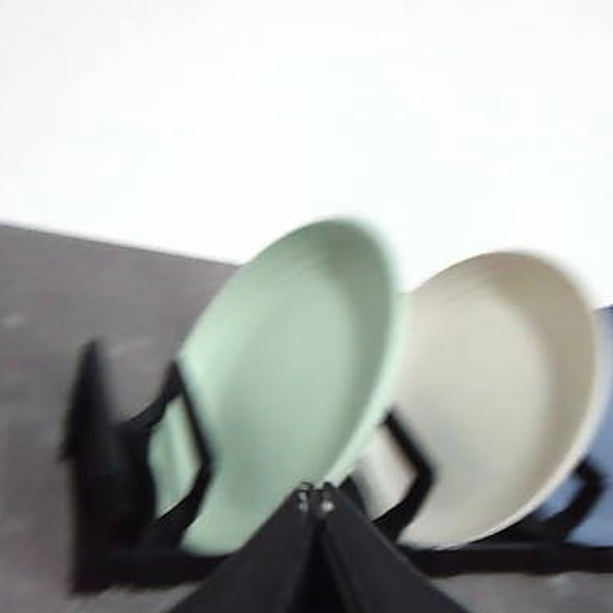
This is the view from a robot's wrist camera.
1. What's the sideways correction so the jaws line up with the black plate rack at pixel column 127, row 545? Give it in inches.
Best guess: 3.8 in left.
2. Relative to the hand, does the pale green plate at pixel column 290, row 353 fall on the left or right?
The answer is left.
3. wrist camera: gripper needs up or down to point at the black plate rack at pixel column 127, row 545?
Down in the wrist-cam view.
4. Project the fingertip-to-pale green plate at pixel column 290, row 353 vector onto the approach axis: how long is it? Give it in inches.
11.8 in.
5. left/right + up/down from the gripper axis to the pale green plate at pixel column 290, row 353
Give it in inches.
The gripper should go 0.6 in left and 3.1 in down.
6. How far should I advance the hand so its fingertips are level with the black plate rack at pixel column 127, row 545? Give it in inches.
About 8.2 in along the axis.
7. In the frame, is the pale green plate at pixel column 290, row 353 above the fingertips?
Yes.
